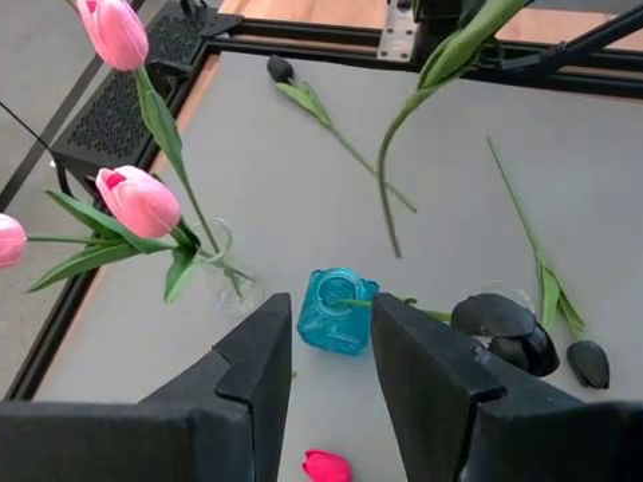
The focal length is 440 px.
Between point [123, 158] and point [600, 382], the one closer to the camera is point [600, 382].
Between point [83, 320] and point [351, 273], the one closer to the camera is point [351, 273].
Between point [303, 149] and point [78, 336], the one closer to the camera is point [78, 336].
